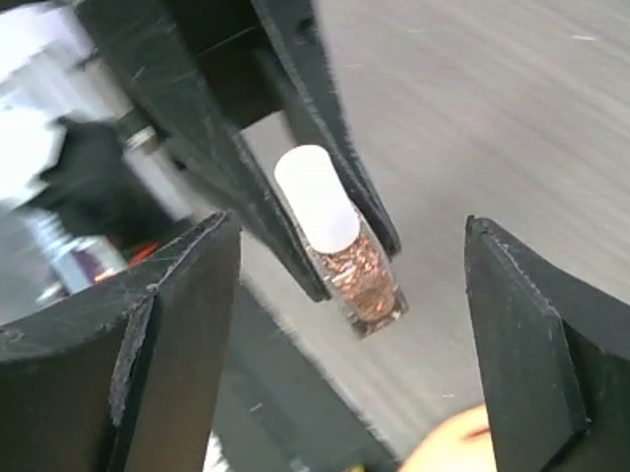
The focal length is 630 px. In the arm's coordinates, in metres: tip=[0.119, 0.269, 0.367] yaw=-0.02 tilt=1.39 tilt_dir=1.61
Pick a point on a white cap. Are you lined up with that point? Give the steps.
White cap: at (315, 200)
Spot straight below the gripper: (401, 298)
Gap right in the image ≈ -0.011 m
Gap up in the image ≈ 0.012 m
Image right, in the arm's axes = (cos(yaw), sin(yaw)) = (cos(-0.02), sin(-0.02)) = (1.000, -0.020)
Image up, in the arm's axes = (-sin(yaw), cos(yaw)) = (0.020, 1.000)
Move = gap right × image right + gap up × image up = -0.011 × (1.000, -0.020) + 0.012 × (0.020, 1.000) = (-0.011, 0.012) m
Target = tip + move = (0.119, 0.269) + (-0.011, 0.012) = (0.108, 0.281) m
Length of the move = √((-0.011)² + 0.012²) = 0.016 m
Lined up (within 0.02 m)? 0.016 < 0.02, so yes
